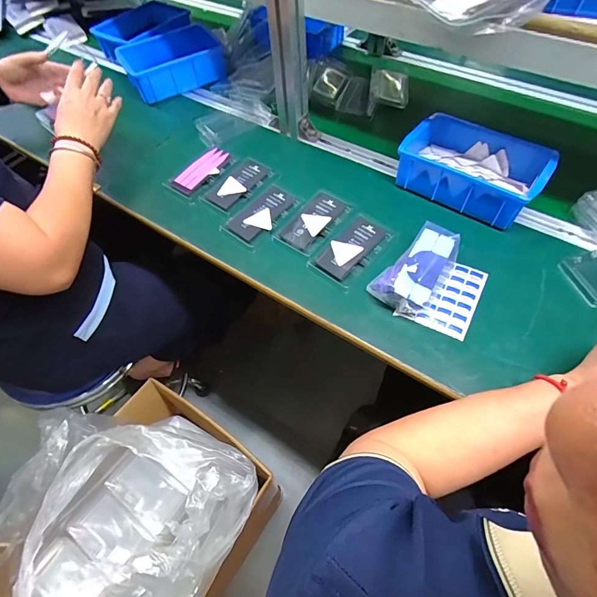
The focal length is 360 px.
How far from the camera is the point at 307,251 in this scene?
0.529 m

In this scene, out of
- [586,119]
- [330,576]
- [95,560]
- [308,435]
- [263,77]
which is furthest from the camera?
[308,435]

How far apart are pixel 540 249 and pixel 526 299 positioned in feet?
0.276

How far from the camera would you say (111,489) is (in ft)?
1.930

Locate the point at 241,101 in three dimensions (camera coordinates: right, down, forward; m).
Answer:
(-0.113, -0.388, 0.724)

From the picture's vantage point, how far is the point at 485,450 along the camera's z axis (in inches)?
13.81

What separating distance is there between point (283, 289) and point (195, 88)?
22.21 inches

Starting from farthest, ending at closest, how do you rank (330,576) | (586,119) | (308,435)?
1. (308,435)
2. (586,119)
3. (330,576)

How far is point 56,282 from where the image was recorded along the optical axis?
1.546ft

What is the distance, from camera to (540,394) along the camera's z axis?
358 mm

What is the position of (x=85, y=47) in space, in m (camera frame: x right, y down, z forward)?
(-0.524, -0.619, 0.910)

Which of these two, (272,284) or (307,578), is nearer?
(307,578)

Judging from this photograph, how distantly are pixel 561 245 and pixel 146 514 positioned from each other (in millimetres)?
745

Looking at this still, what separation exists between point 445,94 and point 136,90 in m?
0.646

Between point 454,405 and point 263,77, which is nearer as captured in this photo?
point 454,405

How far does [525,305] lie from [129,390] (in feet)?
3.106

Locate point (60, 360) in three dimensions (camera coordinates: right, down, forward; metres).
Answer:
(-0.429, 0.112, 0.648)

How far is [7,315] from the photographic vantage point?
1.803ft

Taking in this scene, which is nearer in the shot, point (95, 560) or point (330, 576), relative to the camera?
point (330, 576)

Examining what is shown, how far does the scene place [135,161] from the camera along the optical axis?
66.0cm

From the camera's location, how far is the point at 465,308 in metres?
0.468

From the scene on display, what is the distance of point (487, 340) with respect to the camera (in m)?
0.445
